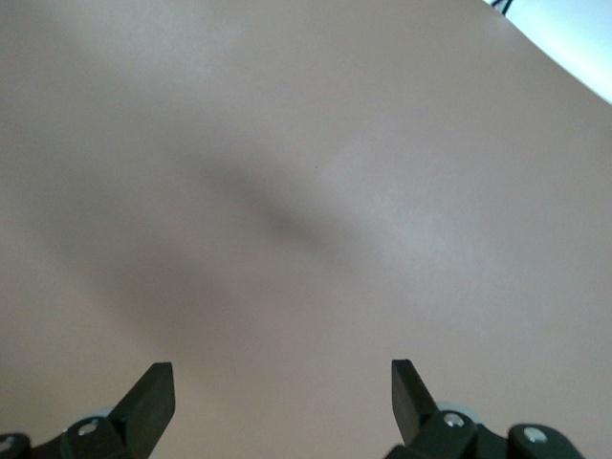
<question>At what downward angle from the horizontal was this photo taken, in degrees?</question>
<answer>~81 degrees</answer>
